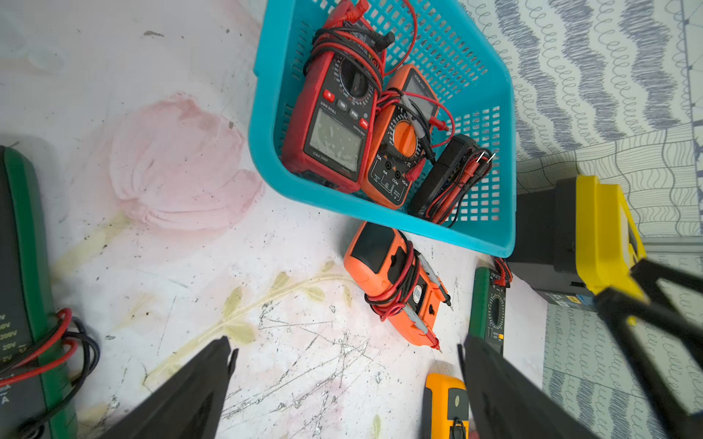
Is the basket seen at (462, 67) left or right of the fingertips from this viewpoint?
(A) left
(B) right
B
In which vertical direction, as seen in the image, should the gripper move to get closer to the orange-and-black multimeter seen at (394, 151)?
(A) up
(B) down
A
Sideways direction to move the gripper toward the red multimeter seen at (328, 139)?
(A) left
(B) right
A
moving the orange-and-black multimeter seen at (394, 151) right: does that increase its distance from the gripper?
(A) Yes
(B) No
A
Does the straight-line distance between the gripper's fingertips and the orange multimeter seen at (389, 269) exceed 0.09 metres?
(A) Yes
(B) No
A
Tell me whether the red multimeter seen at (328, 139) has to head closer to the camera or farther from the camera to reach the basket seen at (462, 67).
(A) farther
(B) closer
A
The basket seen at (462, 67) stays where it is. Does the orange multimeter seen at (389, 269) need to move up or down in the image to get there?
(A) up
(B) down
A
